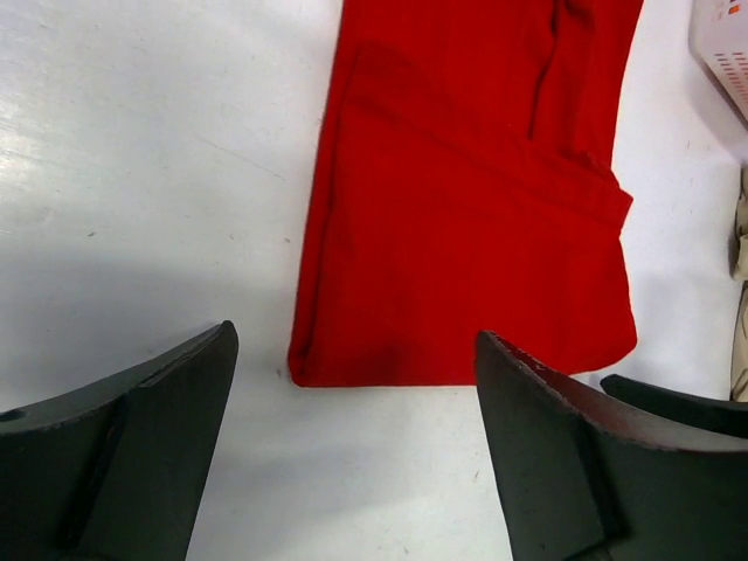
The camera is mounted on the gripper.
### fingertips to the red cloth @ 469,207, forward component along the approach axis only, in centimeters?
9.0 cm

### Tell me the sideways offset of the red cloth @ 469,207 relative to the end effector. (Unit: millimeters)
52 mm to the right

